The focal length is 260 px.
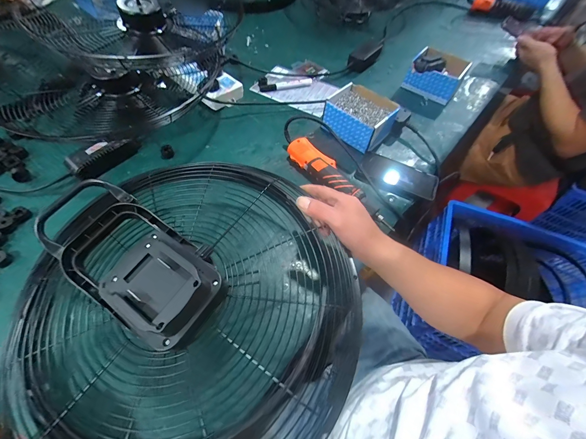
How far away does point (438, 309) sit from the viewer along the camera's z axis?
0.367 metres

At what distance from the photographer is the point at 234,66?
2.429 ft

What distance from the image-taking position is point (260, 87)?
705 millimetres

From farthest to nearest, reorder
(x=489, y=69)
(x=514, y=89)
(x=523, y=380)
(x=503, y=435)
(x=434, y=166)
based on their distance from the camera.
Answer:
(x=514, y=89), (x=489, y=69), (x=434, y=166), (x=523, y=380), (x=503, y=435)

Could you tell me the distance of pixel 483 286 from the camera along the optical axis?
0.373 meters

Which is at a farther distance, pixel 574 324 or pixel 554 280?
pixel 554 280

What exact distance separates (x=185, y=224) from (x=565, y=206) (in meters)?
1.454

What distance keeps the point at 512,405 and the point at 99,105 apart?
0.796 metres

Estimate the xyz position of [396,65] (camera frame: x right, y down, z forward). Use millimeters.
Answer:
(312, -465, 785)

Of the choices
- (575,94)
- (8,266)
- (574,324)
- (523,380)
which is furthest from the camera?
(575,94)

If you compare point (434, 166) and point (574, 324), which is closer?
point (574, 324)

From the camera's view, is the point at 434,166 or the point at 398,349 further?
the point at 434,166

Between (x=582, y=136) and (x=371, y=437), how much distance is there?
88.6 cm

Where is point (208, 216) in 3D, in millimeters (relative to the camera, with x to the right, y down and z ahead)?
(-116, -4, 360)

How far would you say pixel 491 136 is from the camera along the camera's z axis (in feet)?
2.861

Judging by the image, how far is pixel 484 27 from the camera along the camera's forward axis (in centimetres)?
77.7

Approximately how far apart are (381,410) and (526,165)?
90.5 centimetres

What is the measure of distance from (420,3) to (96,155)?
3.797 ft

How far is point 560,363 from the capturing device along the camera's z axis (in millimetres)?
222

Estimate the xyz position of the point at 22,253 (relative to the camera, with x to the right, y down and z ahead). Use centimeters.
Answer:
(-46.0, 5.8, 44.4)

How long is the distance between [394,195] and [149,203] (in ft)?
1.443

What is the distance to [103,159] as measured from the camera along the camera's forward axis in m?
0.529

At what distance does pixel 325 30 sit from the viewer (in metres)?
0.930
